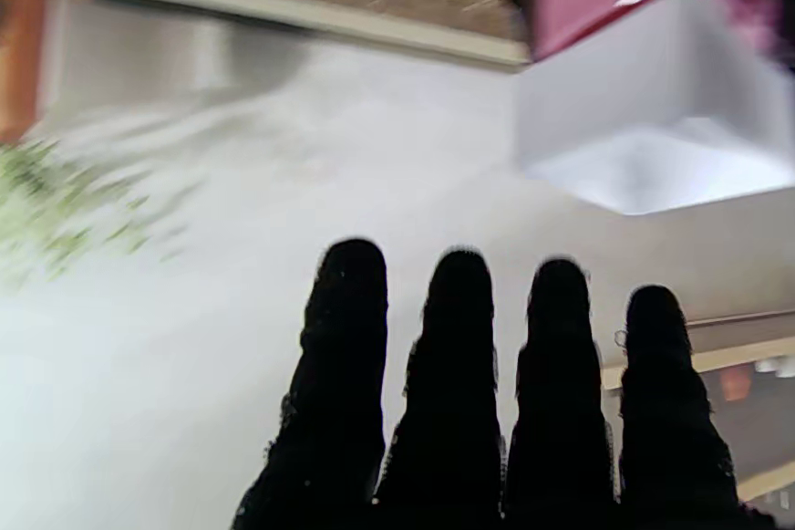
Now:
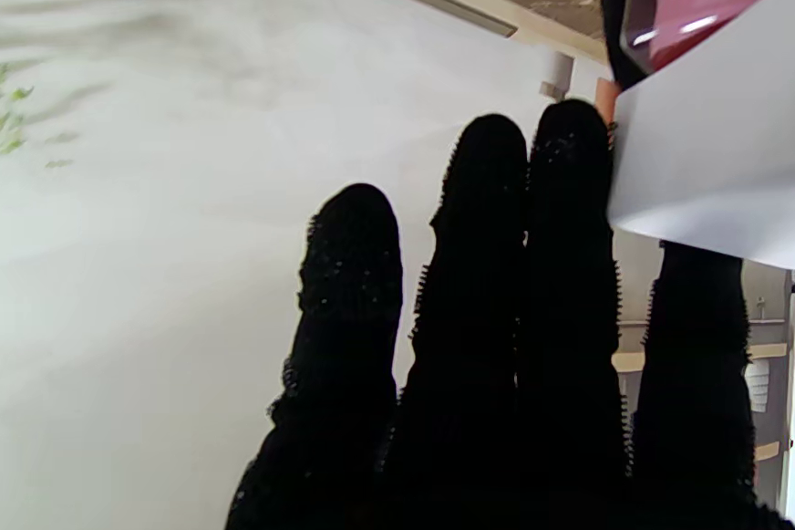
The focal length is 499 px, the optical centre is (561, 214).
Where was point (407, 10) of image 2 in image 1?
[435, 73]
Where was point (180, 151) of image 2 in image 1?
[266, 228]
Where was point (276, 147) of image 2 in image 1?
[343, 211]
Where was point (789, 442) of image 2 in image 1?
out of view
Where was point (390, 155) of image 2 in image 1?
[440, 202]
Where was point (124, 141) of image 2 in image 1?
[220, 227]
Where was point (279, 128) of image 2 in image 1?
[342, 194]
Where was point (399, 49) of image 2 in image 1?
[433, 108]
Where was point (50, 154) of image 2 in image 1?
[165, 248]
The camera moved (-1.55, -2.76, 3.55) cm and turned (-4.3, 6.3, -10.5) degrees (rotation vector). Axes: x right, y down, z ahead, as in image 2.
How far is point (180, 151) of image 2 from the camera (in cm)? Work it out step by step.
Match in image 1: (266, 228)
Lens distortion: small
Corrected for the turn = (266, 228) rotated by (4.3, -6.3, 10.5) degrees = (191, 127)
Shift in y = 127 − 151 = -24 px
Pixels from centre = 127 − 214 = -87 px
Depth = (focal length × move down − pixels from centre × move ahead) / shift = (499 × (-2.76) − (-87) × 3.55) / (-24) = (-1377.24 − (-308.85)) / (-24) = -1068.39 / (-24) = 44.5 cm
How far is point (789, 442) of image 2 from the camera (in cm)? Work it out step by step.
Match in image 1: out of view, so can't triangulate
Depth by eye ≈ 99.3 cm
